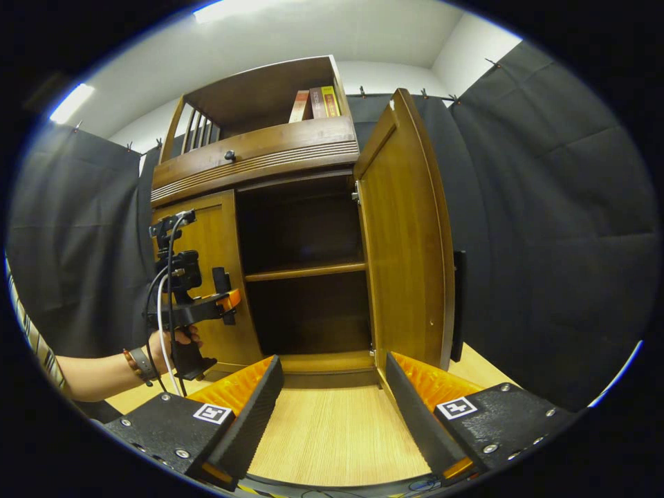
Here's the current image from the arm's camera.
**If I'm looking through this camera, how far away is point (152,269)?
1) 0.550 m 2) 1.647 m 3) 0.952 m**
3)

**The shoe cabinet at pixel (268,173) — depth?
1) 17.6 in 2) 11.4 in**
1)

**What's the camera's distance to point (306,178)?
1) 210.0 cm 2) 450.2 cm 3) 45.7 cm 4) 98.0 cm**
3)

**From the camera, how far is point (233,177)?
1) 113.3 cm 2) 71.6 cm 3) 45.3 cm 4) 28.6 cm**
3)

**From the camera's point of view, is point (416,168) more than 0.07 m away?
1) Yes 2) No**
1)

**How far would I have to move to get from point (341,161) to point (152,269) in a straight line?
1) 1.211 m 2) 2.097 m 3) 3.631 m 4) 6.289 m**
1)

